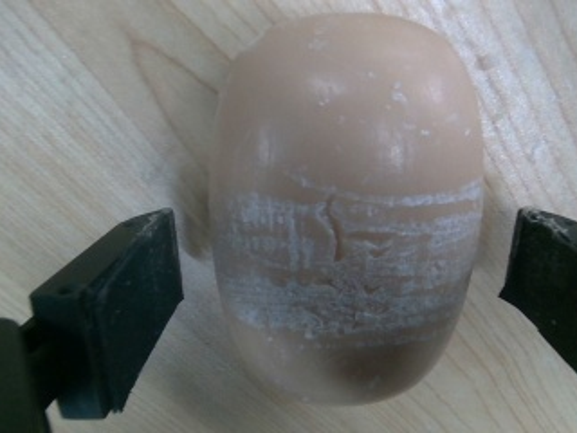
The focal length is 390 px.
* **how much farther pixel [114, 204] is than pixel [83, 282]:** 1.7 in
* **closer to camera (pixel [38, 332] vs pixel [24, 46]):** pixel [38, 332]
* **range to pixel [101, 208]:** 4.2 in
* **lens-to-pixel [424, 73] distance:** 2.4 in
* **pixel [289, 92] depth:** 2.4 in
* **range pixel [24, 46] to pixel [83, 282]:** 2.5 in
